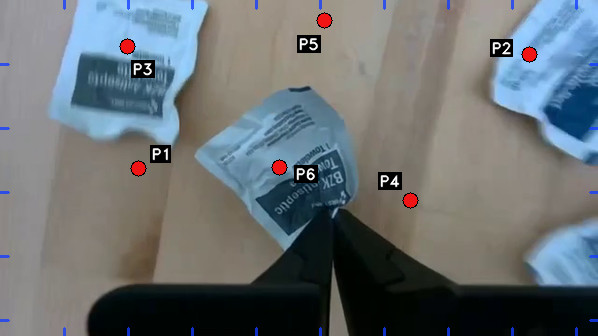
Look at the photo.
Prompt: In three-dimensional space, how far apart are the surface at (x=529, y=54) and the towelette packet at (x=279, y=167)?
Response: Around 9.5 centimetres, point to point.

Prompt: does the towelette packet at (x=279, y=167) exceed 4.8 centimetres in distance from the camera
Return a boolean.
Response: true

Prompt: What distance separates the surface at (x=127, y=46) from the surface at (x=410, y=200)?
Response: The distance is about 11.8 centimetres.

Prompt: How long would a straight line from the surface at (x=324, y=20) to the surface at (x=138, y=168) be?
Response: Straight line: 8.8 centimetres.

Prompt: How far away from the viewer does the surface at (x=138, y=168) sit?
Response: I'd estimate 11.4 centimetres.

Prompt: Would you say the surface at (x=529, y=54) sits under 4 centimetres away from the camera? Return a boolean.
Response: false

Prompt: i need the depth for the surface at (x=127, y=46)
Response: Maybe 10.9 centimetres.

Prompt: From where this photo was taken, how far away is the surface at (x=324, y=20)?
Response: The depth is 10.8 centimetres.

